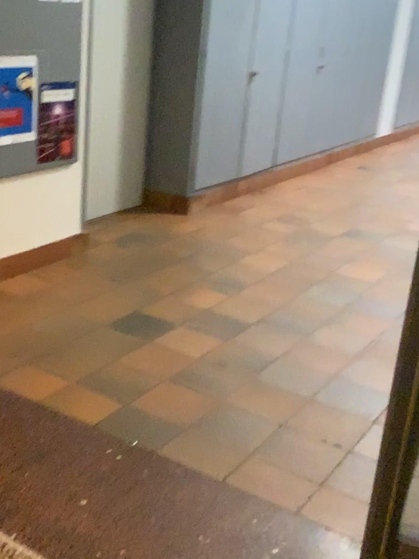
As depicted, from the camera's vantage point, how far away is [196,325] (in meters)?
3.58

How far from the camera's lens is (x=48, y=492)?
228cm

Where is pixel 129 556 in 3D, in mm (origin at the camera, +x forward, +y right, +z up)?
(2060, -216, -745)

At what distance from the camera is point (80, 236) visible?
460cm

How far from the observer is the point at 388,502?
6.52ft

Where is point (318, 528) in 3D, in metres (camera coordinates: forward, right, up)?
(2.26, 0.31, -0.72)

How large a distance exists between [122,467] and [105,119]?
117 inches

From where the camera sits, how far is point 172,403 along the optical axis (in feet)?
9.40

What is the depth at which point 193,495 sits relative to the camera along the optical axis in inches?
91.9

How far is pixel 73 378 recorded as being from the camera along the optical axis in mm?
2968

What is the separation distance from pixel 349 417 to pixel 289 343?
0.65 m

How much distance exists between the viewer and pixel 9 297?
365 centimetres

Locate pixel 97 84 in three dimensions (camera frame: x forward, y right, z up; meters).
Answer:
(4.76, -0.72, 1.25)

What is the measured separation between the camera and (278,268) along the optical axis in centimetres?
440
